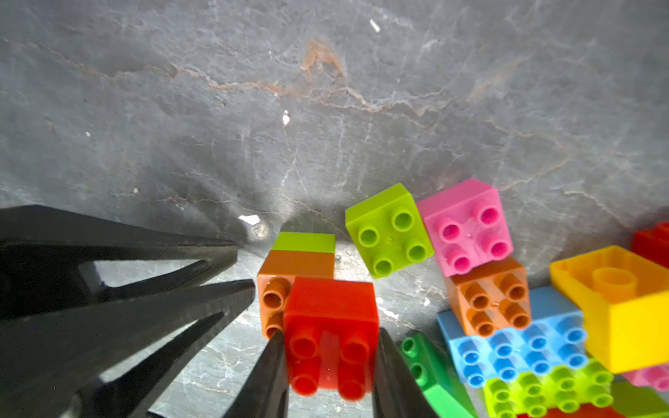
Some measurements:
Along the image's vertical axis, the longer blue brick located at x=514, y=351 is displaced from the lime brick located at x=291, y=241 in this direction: down.
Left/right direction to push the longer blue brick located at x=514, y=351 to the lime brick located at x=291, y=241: left.
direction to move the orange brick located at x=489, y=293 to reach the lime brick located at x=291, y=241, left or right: left
